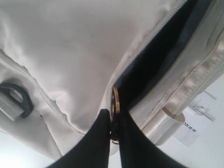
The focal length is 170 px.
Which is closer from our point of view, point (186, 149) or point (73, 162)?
point (73, 162)

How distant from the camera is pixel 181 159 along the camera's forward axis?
34.9cm

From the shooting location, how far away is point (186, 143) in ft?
1.121

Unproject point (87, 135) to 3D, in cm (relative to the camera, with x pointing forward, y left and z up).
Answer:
(8.2, 1.1, -2.8)

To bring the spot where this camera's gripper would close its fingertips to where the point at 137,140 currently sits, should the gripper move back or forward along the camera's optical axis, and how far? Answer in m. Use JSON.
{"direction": "back", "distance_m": 0.043}

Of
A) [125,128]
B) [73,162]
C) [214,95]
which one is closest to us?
[73,162]

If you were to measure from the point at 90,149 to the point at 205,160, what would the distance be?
1.175 ft

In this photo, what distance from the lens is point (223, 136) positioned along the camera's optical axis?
324 mm

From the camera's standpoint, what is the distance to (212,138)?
32.9cm

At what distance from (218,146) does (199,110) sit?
0.080 metres

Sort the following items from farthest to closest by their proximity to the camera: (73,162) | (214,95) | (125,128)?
(214,95) > (125,128) > (73,162)

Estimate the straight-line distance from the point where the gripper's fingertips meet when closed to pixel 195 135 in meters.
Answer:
0.281

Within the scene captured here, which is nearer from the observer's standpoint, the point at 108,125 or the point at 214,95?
the point at 108,125

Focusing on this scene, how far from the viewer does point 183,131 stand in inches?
13.34

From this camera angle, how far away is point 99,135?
0.082 metres

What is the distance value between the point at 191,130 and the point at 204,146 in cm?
3.8

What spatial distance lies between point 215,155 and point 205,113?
0.088 meters

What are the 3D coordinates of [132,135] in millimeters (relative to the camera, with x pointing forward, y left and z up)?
(82, -10, -28)

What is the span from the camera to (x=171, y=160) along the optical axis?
0.063m

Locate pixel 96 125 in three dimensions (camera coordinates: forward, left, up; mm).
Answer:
(91, 8, -26)

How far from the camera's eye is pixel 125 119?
98 millimetres

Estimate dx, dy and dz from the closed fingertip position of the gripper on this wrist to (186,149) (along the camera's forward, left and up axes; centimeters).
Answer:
(22.5, -14.8, -11.4)

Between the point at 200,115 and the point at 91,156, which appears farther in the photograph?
the point at 200,115

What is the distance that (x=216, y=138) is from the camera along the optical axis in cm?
32.8

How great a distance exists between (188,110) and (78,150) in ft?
1.002
